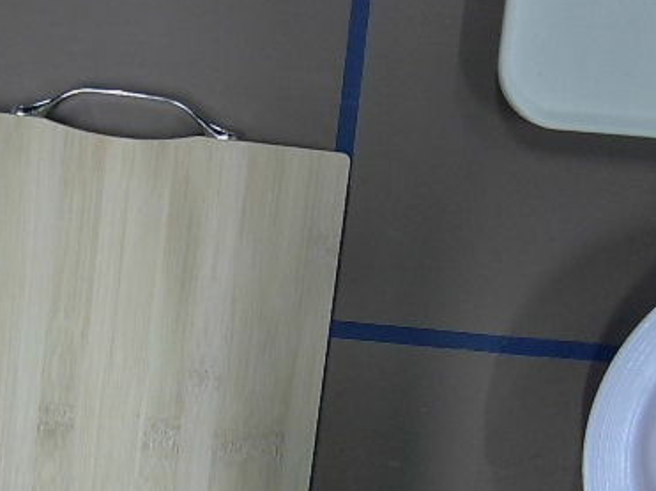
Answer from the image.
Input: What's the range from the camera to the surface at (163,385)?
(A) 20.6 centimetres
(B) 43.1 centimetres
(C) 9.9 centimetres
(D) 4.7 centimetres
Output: B
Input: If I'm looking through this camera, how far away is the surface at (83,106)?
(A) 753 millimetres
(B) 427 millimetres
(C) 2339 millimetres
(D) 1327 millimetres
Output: B
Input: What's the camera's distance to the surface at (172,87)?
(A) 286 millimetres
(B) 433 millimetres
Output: B
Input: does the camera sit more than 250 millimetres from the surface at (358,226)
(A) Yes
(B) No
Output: A
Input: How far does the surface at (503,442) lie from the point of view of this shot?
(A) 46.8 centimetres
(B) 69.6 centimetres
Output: A
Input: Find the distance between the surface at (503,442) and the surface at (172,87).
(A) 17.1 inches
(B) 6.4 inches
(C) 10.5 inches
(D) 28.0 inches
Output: C
